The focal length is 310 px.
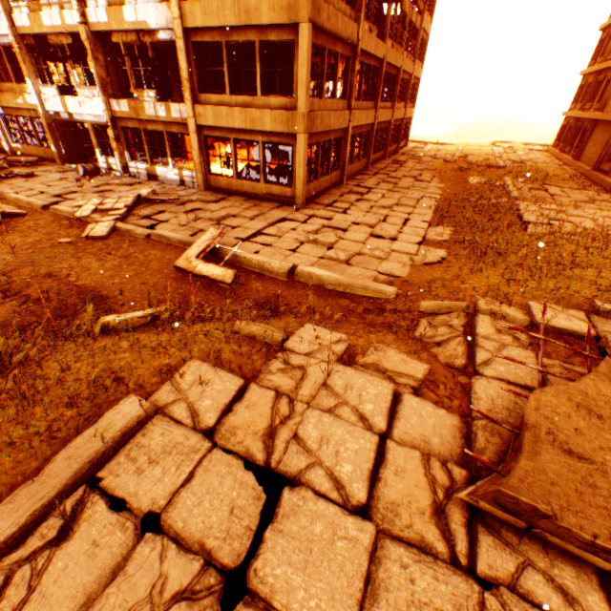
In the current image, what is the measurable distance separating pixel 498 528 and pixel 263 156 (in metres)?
12.9

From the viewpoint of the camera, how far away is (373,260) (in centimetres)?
879

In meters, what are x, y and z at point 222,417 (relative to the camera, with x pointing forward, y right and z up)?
(3.40, -0.92, -1.25)

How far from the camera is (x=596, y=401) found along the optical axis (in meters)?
3.14

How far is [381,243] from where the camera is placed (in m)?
9.83

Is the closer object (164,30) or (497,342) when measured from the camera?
(497,342)

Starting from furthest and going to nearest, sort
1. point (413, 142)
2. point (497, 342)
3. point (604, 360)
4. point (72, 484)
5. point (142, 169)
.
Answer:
point (413, 142) → point (142, 169) → point (497, 342) → point (604, 360) → point (72, 484)

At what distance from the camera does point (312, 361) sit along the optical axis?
4.14 m

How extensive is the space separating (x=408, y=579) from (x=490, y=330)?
3886 mm

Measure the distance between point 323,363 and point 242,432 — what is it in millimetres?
1381

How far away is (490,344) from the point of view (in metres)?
4.78

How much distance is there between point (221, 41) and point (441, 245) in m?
10.5

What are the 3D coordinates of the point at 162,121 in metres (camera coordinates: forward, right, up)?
(13.30, -6.22, 8.00)

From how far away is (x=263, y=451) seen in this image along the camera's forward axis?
3062mm

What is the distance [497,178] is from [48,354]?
22561 mm

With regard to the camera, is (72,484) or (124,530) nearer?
(124,530)

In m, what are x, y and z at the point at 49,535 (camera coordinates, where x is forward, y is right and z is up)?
(2.41, -2.02, -1.81)

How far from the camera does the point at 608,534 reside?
225 centimetres

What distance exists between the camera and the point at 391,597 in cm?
223

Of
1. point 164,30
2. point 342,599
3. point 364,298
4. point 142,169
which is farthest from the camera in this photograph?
point 142,169

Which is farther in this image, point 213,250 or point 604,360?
point 213,250

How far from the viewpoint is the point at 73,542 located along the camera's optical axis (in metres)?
2.38

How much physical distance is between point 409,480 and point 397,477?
106 millimetres
